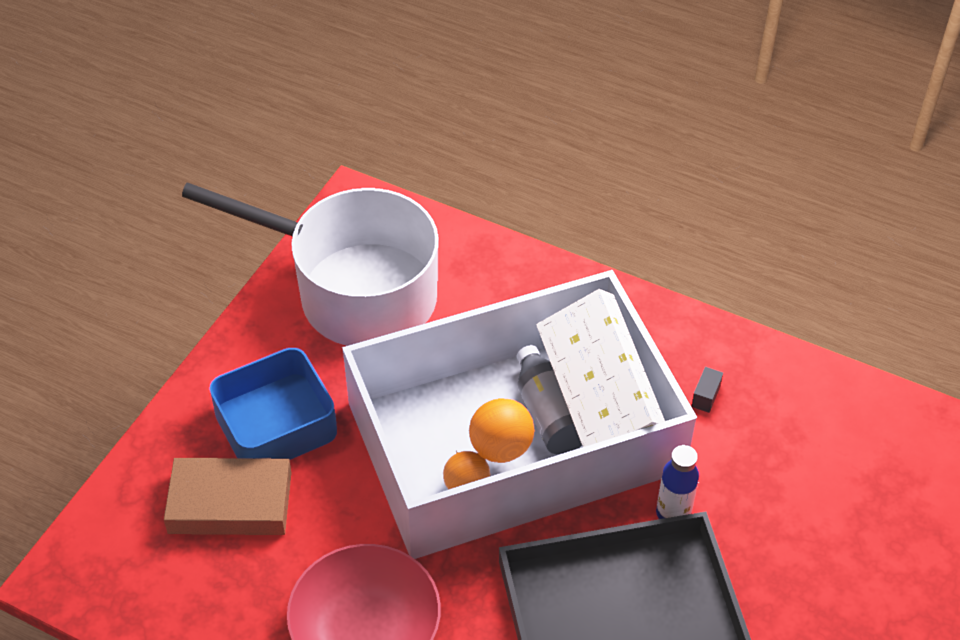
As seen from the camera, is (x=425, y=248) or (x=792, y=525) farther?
(x=425, y=248)

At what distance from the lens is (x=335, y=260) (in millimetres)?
2203

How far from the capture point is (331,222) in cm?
216.5

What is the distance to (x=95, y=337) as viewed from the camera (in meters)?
2.945

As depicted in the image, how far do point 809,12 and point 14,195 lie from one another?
73.31 inches

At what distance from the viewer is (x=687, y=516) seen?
6.219 ft

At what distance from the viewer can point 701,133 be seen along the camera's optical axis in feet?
10.881

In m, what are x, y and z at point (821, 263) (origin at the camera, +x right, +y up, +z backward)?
(0.695, 0.115, -3.077)

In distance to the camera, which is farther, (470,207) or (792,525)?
(470,207)

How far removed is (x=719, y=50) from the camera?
3491mm

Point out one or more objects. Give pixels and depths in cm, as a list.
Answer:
- bin [274,407]: 203.6 cm
- box [599,369]: 191.5 cm

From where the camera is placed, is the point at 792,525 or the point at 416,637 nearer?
the point at 416,637

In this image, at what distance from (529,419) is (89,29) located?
6.723ft

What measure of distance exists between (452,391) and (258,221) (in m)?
0.359

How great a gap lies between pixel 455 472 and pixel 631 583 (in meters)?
0.258

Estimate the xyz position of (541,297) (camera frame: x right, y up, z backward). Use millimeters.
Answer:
(82, 30, -2014)

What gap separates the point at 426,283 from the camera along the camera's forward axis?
207.0cm

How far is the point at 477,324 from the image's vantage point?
2.007 metres
